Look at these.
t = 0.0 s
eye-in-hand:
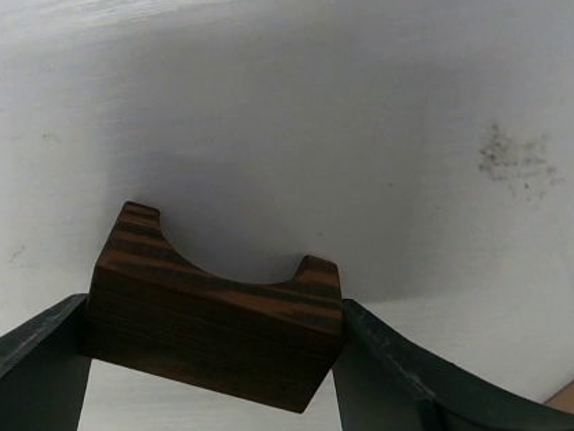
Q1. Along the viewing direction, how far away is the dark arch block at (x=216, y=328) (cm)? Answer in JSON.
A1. {"result_cm": 12.3}

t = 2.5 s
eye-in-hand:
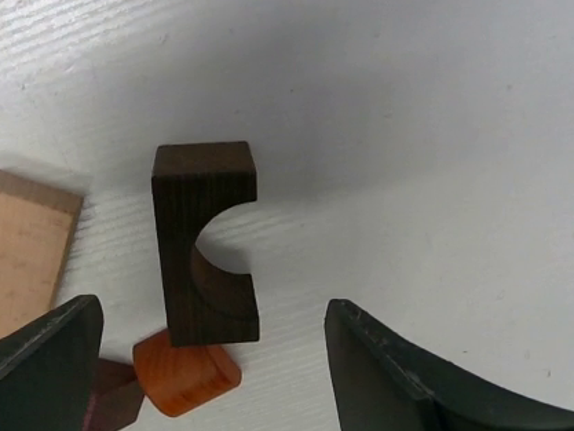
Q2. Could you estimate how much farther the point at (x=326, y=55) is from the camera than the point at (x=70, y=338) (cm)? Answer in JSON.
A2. {"result_cm": 5.2}

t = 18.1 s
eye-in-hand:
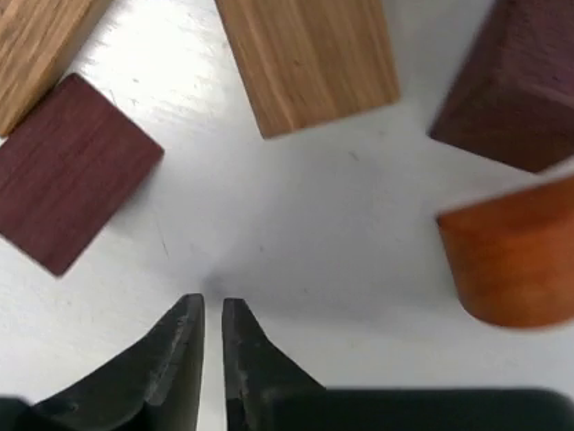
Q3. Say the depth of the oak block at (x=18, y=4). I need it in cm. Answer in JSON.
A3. {"result_cm": 10.6}

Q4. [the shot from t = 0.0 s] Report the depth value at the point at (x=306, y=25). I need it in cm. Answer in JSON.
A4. {"result_cm": 12.0}

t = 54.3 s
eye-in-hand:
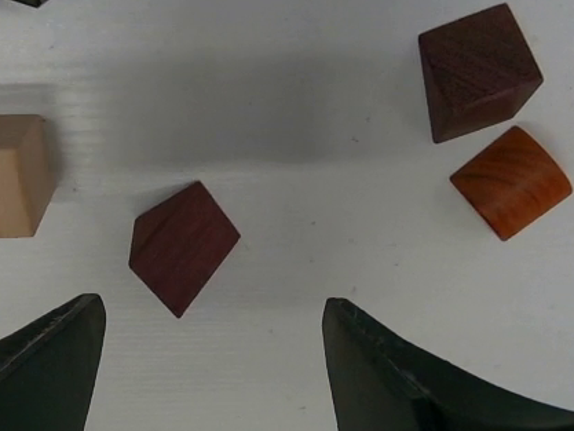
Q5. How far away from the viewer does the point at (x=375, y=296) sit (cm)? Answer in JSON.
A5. {"result_cm": 23.3}

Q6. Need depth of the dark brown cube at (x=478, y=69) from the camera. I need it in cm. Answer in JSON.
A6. {"result_cm": 17.7}

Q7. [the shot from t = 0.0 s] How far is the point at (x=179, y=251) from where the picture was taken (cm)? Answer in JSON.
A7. {"result_cm": 14.7}

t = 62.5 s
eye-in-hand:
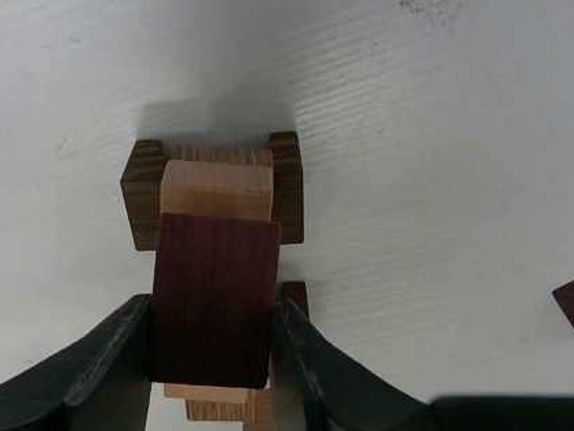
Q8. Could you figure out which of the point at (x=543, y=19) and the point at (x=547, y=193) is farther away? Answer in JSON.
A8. {"result": "point at (x=547, y=193)"}

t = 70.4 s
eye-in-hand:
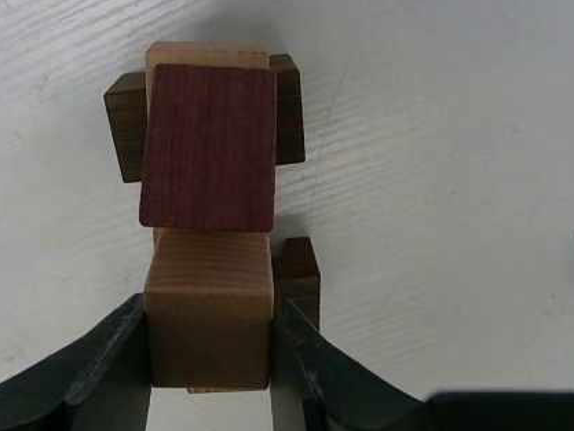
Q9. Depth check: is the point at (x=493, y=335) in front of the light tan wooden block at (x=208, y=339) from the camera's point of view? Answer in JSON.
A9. {"result": false}

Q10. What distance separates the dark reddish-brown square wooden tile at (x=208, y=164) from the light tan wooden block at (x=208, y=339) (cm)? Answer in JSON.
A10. {"result_cm": 4.1}

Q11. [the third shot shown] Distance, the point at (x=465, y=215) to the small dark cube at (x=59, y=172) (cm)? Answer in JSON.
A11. {"result_cm": 9.9}

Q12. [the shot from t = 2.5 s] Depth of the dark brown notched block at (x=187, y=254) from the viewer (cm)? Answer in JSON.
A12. {"result_cm": 15.8}

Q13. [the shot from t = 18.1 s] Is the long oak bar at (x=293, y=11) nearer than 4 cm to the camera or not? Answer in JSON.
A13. {"result": false}

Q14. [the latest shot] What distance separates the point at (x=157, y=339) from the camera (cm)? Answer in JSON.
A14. {"result_cm": 12.5}

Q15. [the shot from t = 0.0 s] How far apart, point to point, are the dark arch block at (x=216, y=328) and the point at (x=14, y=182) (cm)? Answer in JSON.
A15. {"result_cm": 6.8}

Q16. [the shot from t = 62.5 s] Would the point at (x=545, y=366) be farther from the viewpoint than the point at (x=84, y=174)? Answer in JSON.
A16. {"result": true}

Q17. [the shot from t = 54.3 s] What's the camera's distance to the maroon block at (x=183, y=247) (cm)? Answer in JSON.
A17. {"result_cm": 18.5}

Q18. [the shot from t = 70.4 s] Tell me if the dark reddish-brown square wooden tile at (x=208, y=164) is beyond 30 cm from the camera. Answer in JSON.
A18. {"result": false}

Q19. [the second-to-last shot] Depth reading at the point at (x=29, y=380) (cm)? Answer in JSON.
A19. {"result_cm": 8.2}

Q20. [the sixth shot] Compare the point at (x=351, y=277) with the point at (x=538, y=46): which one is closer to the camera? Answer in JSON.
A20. {"result": "point at (x=538, y=46)"}

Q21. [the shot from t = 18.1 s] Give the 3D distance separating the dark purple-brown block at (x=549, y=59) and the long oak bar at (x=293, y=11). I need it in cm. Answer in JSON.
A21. {"result_cm": 4.8}

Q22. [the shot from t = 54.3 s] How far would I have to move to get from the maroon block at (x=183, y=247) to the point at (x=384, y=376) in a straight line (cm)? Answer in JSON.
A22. {"result_cm": 10.8}

